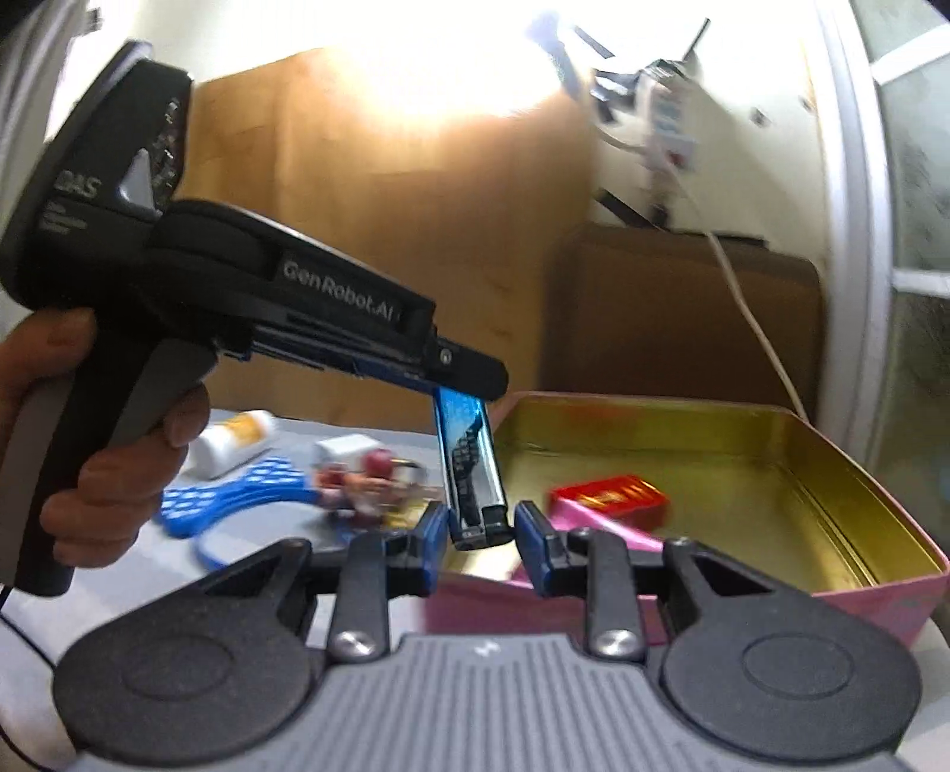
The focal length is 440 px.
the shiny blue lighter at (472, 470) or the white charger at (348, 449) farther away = the white charger
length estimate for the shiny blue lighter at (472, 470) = 5 cm
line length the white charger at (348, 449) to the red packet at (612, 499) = 25 cm
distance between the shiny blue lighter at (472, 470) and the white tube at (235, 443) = 37 cm
